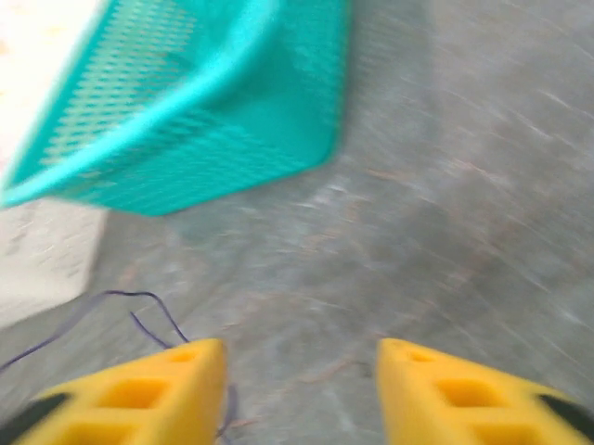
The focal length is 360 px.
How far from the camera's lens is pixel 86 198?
10.02 inches

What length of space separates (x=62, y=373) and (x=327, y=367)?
0.266 m

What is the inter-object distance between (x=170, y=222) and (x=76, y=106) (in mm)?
128

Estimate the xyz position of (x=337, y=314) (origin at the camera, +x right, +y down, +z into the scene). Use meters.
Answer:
(0.018, 0.047, 0.180)

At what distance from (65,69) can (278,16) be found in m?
0.276

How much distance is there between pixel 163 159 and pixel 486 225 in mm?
165

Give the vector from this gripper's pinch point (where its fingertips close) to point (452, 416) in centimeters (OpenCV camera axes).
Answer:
(2.4, -0.3, -3.5)

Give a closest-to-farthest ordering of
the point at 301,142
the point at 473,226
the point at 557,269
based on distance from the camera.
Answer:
the point at 557,269 → the point at 473,226 → the point at 301,142

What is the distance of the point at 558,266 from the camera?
0.135 m

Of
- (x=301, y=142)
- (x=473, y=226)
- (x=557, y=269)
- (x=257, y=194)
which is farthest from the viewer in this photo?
(x=257, y=194)

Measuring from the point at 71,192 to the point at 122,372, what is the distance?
20.4 centimetres

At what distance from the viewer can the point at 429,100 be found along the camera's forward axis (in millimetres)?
203

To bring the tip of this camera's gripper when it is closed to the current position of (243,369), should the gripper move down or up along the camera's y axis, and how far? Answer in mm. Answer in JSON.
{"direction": "down", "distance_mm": 48}

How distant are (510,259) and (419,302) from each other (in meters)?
0.041

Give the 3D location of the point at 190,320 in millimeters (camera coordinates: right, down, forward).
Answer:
(-74, 67, 242)

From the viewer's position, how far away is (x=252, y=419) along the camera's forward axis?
18.3 cm

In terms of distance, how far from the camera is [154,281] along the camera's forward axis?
0.287 metres

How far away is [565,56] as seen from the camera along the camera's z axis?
16.8cm

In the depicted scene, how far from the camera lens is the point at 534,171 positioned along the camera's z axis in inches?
6.07

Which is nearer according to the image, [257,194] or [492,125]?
[492,125]

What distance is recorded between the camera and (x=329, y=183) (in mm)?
221

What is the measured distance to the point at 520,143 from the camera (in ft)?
0.535

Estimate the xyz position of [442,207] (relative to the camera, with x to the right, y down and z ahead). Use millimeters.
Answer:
(67, -6, 172)

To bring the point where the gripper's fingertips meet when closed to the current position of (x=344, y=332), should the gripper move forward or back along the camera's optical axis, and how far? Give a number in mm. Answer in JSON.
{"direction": "forward", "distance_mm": 81}

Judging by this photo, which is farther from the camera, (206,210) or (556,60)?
(206,210)

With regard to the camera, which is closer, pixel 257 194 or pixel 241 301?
pixel 241 301

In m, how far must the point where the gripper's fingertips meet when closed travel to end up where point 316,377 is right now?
0.089
